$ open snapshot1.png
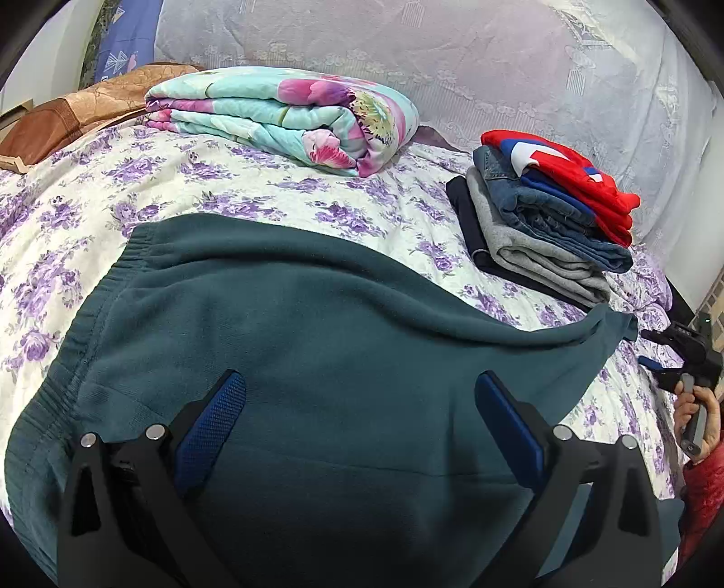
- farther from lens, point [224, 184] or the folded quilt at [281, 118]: the folded quilt at [281, 118]
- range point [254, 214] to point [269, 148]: 17.9 cm
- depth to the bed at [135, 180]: 18.0 cm
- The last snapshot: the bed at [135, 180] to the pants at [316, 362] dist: 24.1 cm
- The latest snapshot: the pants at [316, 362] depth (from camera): 12.7 cm
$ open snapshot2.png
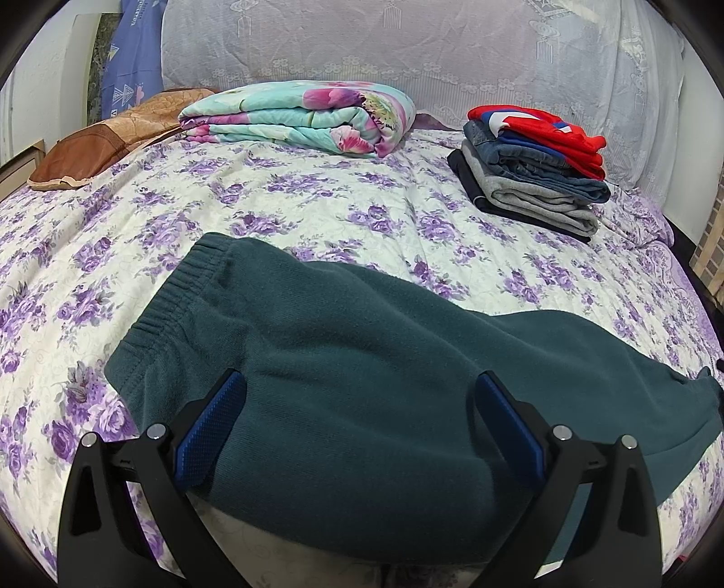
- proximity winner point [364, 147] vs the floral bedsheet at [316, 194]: the floral bedsheet at [316, 194]
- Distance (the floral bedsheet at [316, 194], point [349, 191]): 3.4 cm
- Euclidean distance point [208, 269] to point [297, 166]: 26.5 cm
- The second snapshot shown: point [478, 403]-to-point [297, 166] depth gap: 23.7 cm
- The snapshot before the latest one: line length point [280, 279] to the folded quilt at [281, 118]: 26.8 cm
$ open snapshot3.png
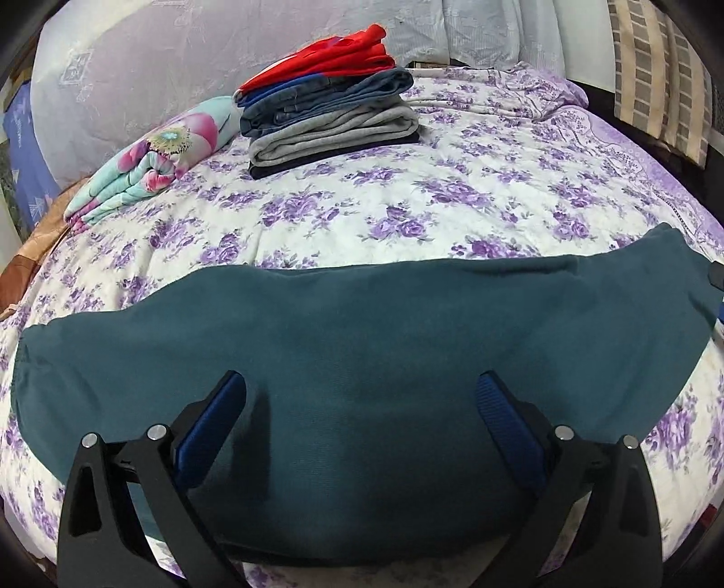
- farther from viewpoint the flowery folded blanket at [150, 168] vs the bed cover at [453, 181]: the flowery folded blanket
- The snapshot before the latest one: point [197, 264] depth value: 12.4 cm
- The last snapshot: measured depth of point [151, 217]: 28.8 cm
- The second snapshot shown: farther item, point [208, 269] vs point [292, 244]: point [292, 244]
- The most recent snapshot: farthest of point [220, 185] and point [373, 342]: point [220, 185]
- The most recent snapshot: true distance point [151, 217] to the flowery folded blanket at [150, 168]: 17.8 cm
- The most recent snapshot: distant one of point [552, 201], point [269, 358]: point [552, 201]
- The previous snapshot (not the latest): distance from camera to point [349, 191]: 27.1 cm
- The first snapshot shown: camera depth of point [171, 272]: 13.1 cm
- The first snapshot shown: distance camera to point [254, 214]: 19.6 cm
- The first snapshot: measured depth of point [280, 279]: 14.6 cm
